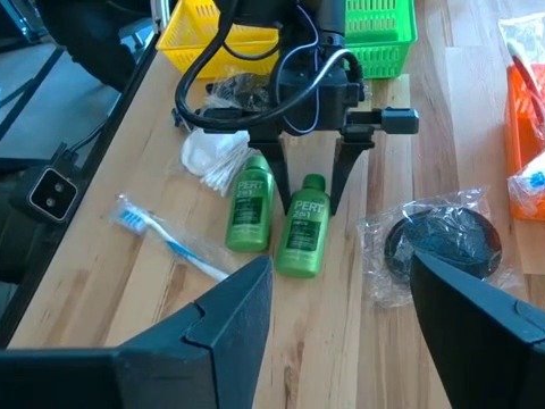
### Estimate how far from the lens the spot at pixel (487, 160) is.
33.9 centimeters.

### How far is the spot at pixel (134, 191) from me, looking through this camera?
41.9 centimeters.

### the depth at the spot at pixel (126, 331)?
33.5 centimeters.

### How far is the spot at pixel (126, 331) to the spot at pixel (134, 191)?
15.3 centimeters.

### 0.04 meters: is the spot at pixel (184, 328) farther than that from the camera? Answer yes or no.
Yes.

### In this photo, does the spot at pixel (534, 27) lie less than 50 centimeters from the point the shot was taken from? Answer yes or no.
Yes.

